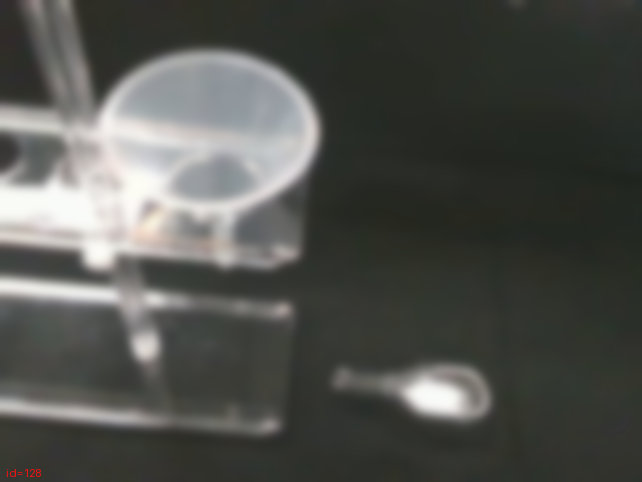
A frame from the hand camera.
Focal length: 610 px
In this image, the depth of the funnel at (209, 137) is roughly 300 mm.
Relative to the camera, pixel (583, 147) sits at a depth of 617 mm.
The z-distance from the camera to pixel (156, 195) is 245 mm.
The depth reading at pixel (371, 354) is 450 mm.
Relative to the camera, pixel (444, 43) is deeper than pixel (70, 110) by 445 mm.
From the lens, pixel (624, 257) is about 533 mm away.
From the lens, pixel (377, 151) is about 584 mm away.
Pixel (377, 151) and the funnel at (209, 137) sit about 305 mm from each other.
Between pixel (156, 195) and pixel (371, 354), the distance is 250 mm.
